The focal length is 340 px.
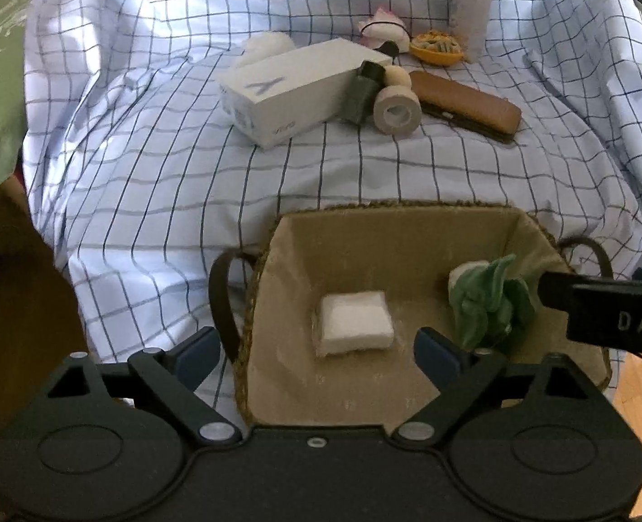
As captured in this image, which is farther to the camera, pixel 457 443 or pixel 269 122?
pixel 269 122

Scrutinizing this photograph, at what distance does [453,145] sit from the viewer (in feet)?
0.973

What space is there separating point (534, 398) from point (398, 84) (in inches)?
12.92

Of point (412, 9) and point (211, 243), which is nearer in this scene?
point (211, 243)

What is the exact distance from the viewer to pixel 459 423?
62 millimetres

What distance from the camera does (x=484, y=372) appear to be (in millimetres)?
79

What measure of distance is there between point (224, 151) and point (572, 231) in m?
0.361

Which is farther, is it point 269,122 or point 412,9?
point 412,9

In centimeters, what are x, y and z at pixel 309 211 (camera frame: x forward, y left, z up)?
(27.4, 1.0, 4.0)

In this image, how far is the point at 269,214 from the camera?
0.274 metres

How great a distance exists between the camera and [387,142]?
30.0 centimetres

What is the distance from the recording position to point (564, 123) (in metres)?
0.322

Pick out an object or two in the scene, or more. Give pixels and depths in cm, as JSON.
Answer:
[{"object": "lined woven basket", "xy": [352, 225], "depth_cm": 27.3}, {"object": "checked cloth", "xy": [179, 175], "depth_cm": 30.6}]

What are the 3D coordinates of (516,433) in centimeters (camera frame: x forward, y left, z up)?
(5.3, -3.9, -3.5)

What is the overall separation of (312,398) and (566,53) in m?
0.581

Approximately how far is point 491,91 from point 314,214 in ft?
1.071

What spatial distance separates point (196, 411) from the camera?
0.212 feet

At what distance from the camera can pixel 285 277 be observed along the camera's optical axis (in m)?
0.253
